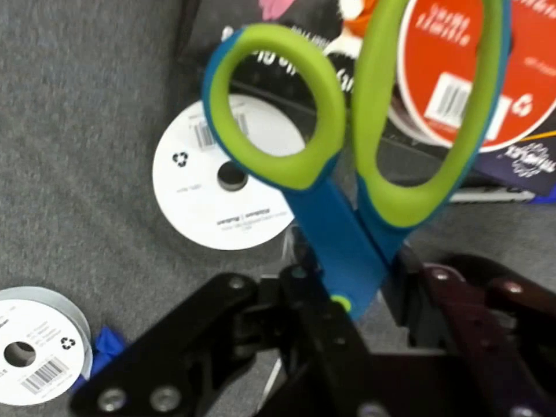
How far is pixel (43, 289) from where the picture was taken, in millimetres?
Approximately 289 mm.
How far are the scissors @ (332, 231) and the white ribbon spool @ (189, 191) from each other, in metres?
About 0.151 m apart.
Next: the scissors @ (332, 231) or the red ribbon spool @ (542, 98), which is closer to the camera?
The scissors, I think.
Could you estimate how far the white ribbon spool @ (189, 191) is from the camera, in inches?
I'd say 10.6 in.
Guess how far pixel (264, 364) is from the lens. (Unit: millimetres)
It's about 336 mm away.
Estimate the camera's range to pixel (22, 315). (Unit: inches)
10.9 in, roughly.
